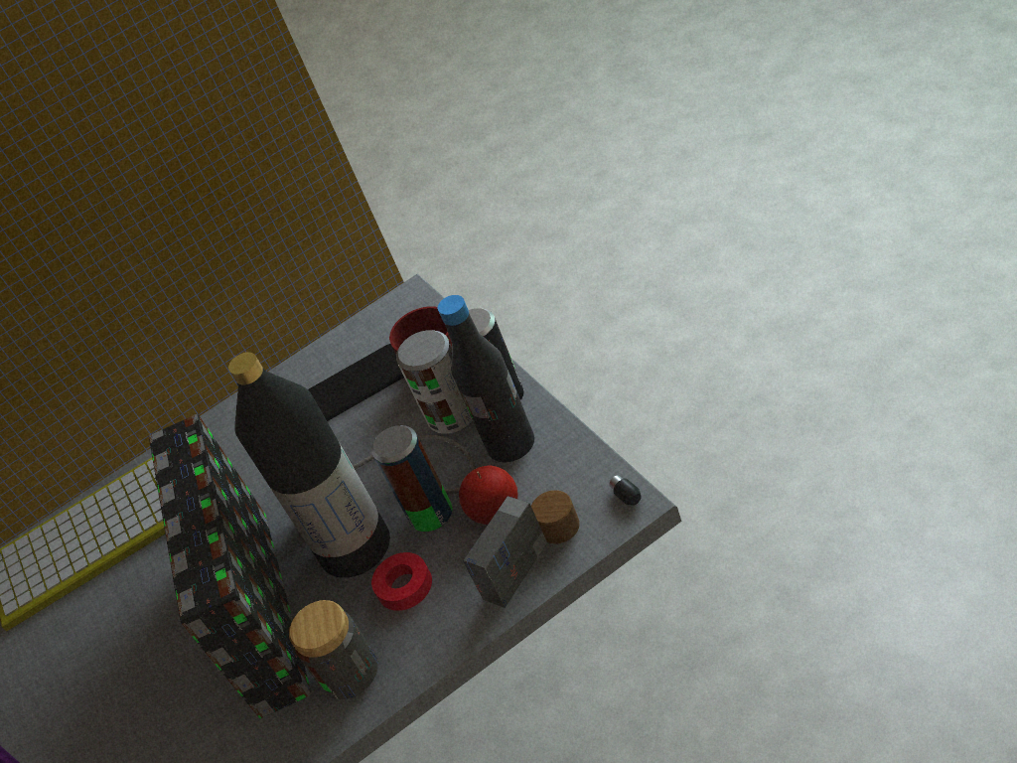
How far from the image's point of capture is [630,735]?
78.28 inches

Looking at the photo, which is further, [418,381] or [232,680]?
[418,381]

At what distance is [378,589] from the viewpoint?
142.2 centimetres

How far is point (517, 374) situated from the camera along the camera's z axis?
162.2cm

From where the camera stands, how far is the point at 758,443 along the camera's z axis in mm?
2311

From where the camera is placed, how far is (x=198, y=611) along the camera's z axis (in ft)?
4.084

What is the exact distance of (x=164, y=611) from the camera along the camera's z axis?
1.516 metres

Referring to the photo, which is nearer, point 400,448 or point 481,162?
point 400,448

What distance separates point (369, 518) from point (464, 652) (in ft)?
0.629

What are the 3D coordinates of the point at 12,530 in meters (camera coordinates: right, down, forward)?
(-0.702, 0.210, 1.828)

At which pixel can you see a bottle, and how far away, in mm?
(307, 470), 1346 mm

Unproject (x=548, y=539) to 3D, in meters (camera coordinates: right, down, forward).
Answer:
(0.044, 0.174, 1.418)

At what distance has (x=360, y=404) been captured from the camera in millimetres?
1666

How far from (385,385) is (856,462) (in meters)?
0.946

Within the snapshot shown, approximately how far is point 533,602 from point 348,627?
0.200 meters

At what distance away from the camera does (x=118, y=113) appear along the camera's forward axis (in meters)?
1.610

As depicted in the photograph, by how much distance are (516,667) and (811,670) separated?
0.477 meters
